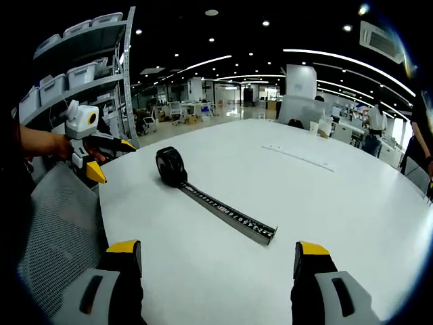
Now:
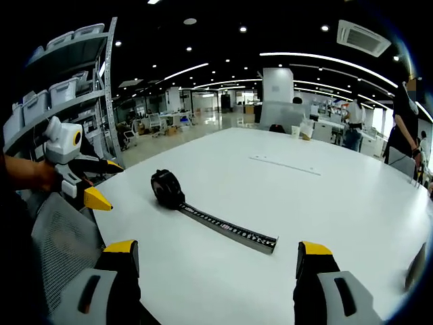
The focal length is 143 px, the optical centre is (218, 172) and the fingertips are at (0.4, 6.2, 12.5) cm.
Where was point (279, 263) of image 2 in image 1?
[275, 255]
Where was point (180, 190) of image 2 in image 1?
[183, 168]
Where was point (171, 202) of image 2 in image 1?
[173, 179]
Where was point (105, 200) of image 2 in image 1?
[101, 173]
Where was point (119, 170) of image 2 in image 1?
[132, 149]
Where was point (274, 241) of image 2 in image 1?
[272, 231]
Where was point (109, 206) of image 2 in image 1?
[103, 180]
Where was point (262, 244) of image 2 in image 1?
[259, 233]
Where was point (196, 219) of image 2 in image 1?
[195, 198]
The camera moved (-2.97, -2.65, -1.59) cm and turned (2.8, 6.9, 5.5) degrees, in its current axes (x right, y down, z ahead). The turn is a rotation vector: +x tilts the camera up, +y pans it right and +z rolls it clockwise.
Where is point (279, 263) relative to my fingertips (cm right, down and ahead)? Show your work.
Same point in image 1: (275, 255)
Lens distortion: too large to triangulate
Estimated depth ≈ 18.8 cm
Right of the camera ≈ 10.1 cm
Down from the camera ≈ 15.1 cm
From the fingertips = (right, down, depth) − fingertips = (10.1, 15.1, 18.8) − (0.4, 6.2, 12.5) = (9.7, 8.9, 6.3) cm
Is that point where the fingertips would close? no
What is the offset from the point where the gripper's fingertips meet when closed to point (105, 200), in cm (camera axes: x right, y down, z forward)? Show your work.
Same point in image 1: (101, 173)
Lens distortion: too large to triangulate
Estimated depth ≈ 14.7 cm
Right of the camera ≈ -15.4 cm
Down from the camera ≈ 3.8 cm
From the fingertips = (right, down, depth) − fingertips = (-15.4, 3.8, 14.7) − (0.4, 6.2, 12.5) = (-15.8, -2.4, 2.2) cm
Is that point where the fingertips would close? no
